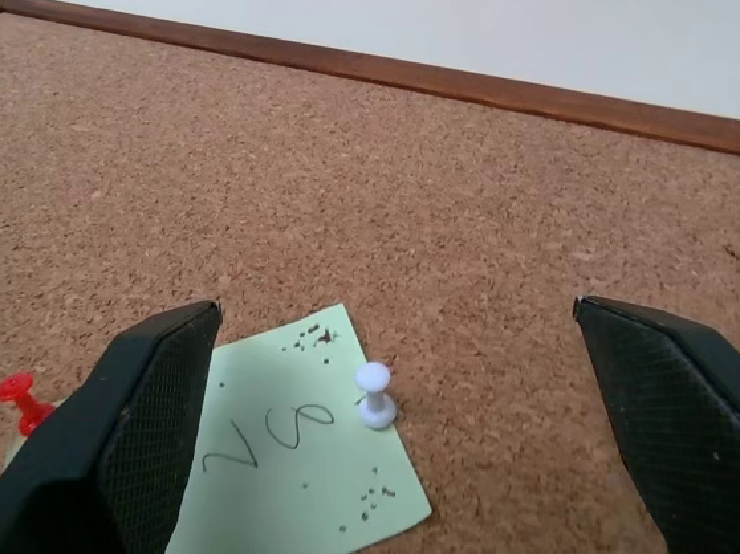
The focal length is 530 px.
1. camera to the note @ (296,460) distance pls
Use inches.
roughly 4.0 inches
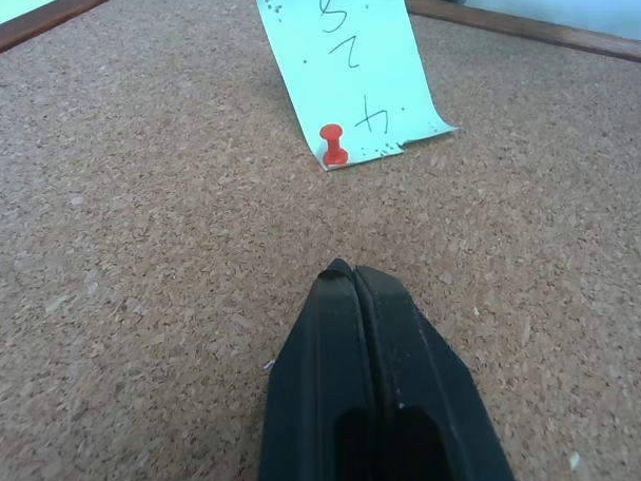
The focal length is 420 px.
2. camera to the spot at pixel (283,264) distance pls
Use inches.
roughly 4.3 inches
